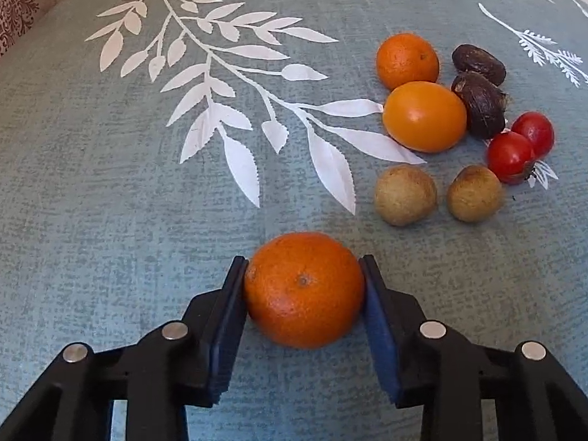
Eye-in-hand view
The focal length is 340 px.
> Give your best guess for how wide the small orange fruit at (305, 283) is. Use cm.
About 3.7 cm.
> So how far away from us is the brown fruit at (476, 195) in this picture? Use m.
Somewhere near 0.136 m.
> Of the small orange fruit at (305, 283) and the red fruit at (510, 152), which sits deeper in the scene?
It would be the red fruit.
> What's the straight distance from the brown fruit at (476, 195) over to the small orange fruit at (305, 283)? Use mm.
I get 88 mm.
